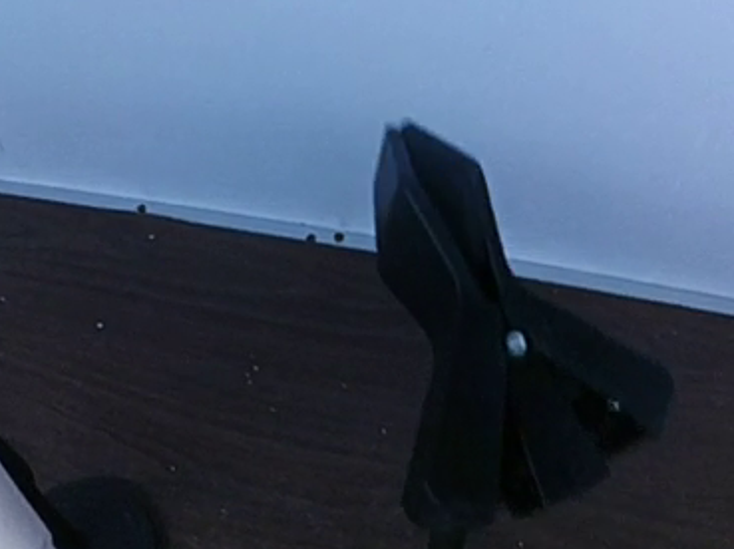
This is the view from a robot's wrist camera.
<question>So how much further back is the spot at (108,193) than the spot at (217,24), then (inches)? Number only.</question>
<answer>6.2</answer>
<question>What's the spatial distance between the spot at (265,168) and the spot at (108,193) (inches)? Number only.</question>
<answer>7.5</answer>
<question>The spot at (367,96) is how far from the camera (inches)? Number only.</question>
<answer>20.7</answer>
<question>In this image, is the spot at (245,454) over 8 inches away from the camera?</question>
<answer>Yes.</answer>
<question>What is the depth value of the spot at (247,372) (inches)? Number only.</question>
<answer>19.7</answer>
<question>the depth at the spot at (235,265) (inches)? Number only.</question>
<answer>22.9</answer>
